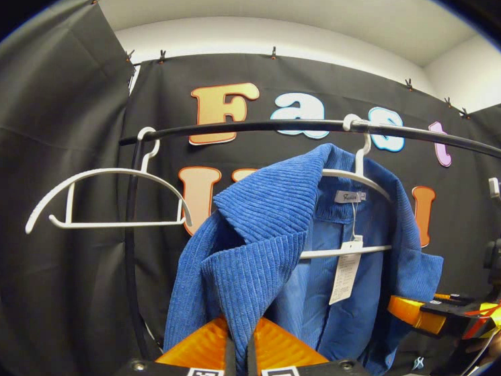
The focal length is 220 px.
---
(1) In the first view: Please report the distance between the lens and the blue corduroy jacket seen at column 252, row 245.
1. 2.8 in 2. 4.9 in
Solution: 2
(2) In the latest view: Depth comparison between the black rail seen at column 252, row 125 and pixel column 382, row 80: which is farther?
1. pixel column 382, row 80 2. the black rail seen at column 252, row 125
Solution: 1
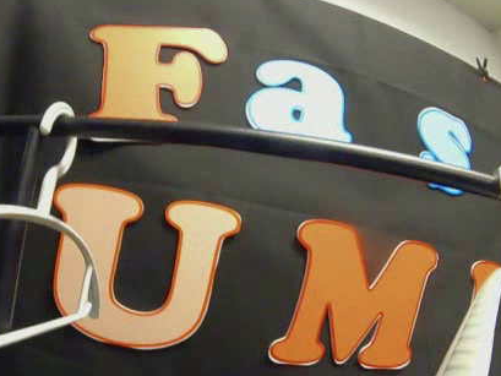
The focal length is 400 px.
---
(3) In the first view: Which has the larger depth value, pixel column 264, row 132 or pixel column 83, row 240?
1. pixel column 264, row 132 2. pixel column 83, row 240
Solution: 1
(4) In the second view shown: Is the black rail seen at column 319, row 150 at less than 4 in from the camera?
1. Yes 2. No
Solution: 2
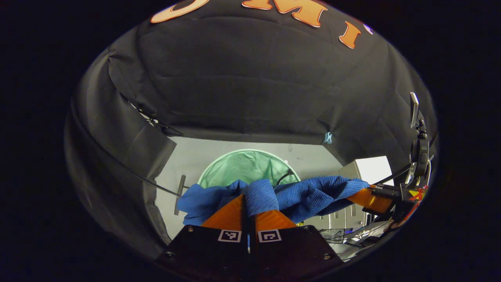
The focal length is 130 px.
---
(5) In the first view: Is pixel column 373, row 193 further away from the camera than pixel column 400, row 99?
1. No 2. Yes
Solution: 1
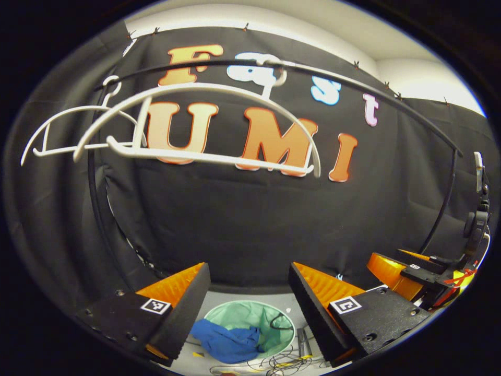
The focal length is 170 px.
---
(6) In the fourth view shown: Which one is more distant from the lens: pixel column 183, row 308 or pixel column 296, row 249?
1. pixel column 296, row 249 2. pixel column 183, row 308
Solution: 1
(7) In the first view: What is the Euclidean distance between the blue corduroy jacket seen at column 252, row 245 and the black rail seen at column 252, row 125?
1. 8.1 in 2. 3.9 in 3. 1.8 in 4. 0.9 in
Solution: 1
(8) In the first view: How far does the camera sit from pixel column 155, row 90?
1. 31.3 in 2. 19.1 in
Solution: 1
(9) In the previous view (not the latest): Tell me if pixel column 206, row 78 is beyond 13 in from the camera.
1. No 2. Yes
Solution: 2
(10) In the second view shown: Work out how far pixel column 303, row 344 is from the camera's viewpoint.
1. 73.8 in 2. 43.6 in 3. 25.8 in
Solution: 3
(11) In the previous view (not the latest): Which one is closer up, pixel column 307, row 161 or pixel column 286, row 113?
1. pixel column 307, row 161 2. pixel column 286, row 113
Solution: 2
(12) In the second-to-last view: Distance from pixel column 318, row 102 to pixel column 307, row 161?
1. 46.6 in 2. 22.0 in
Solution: 2
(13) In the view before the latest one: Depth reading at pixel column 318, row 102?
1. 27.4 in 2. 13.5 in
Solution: 1
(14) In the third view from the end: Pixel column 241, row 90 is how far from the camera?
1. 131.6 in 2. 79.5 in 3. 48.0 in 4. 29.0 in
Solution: 4
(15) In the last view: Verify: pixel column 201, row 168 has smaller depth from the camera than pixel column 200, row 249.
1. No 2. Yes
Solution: 2
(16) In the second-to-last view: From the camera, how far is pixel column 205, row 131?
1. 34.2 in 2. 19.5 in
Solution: 1
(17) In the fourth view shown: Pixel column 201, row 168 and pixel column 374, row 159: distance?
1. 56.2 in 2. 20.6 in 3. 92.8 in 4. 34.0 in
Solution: 4
